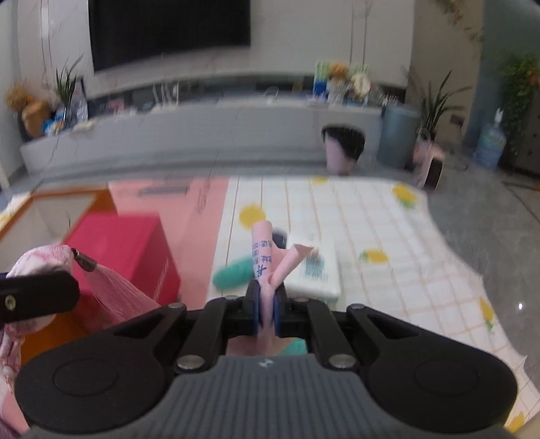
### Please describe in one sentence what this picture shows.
A black robotic gripper holds thin, pale pink material above a table with a patterned covering, with boxes on the left and a long, low cabinet and plants in the background.

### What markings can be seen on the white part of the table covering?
It is decorated with yellow round spots and small coloured pointed shapes.

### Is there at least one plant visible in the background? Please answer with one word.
Yes

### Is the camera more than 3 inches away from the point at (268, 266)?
Yes.

